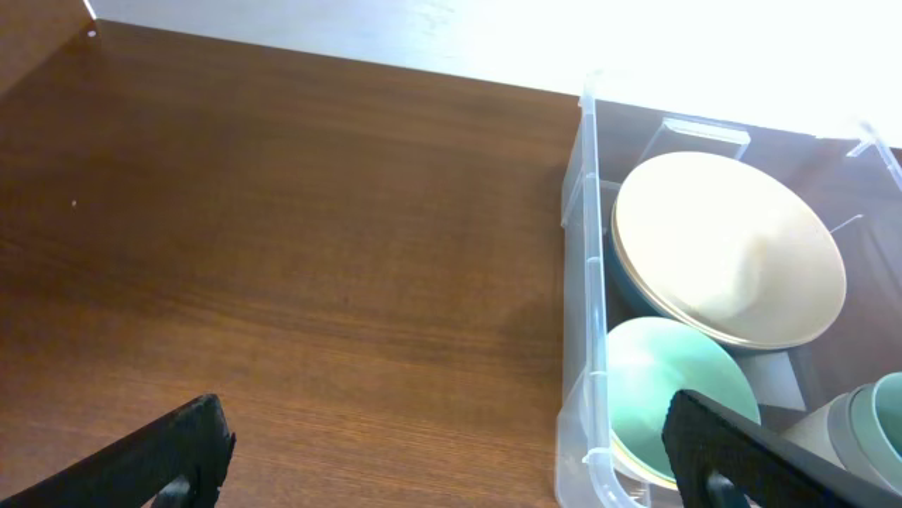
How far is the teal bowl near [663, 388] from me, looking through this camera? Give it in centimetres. around 37.7 cm
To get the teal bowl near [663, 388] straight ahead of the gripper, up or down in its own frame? down
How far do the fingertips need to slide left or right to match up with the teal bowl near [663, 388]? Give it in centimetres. right by 17.5 cm
